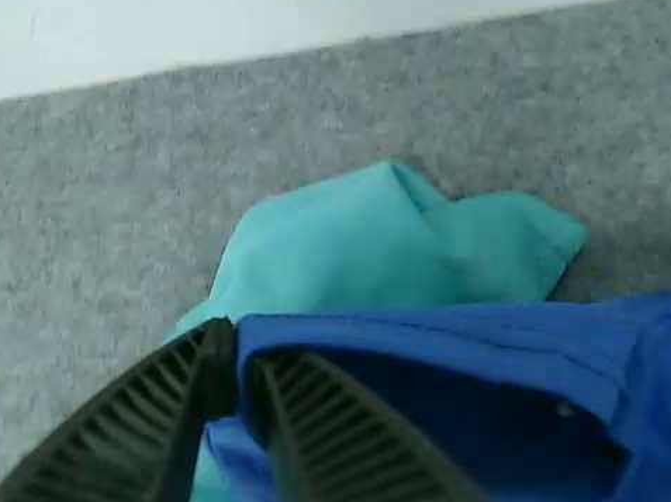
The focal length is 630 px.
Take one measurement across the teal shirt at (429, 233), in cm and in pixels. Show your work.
Real size ≈ 16.3 cm
Edges: (224, 253), (574, 220)
Size in pixels = √((574 − 224)² + (253 − 220)²) = 352 px
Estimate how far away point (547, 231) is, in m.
0.291
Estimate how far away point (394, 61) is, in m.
0.353
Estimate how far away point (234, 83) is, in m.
0.363
